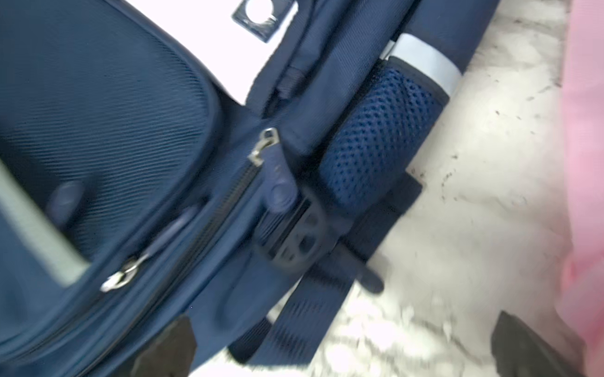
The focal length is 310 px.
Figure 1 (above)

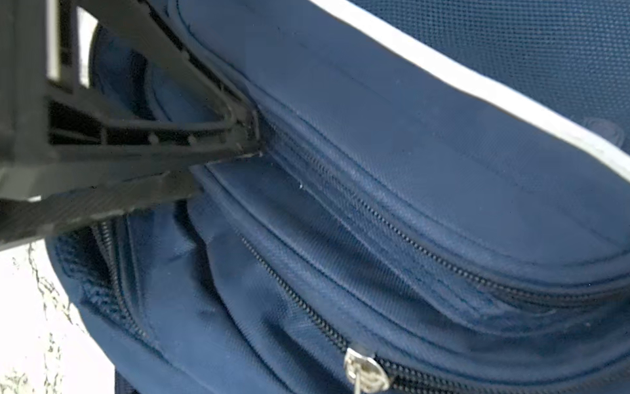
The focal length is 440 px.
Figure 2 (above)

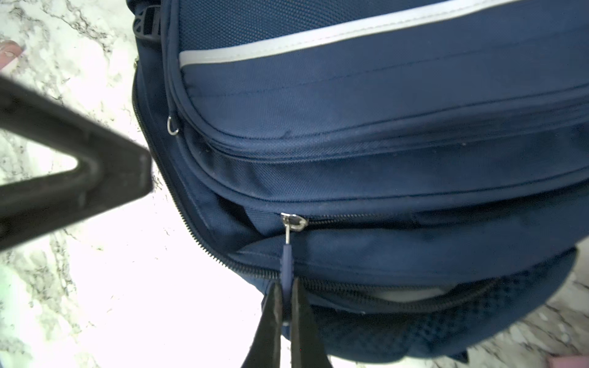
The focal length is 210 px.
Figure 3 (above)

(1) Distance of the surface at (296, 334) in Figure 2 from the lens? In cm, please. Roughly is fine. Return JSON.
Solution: {"answer_cm": 15}
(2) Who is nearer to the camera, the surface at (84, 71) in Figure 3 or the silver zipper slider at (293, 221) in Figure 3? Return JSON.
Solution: {"answer": "silver zipper slider at (293, 221) in Figure 3"}
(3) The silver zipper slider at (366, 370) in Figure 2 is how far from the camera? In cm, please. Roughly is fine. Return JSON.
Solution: {"answer_cm": 13}
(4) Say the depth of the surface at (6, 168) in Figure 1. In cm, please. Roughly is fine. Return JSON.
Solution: {"answer_cm": 18}
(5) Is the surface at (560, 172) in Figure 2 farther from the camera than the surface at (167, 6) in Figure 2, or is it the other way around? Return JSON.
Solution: {"answer": "surface at (167, 6) in Figure 2"}
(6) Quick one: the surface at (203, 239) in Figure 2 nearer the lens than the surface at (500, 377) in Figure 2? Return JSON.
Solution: {"answer": false}
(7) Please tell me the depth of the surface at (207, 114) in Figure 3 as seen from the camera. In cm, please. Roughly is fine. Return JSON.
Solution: {"answer_cm": 10}
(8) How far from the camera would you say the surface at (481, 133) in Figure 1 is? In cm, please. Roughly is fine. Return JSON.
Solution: {"answer_cm": 15}
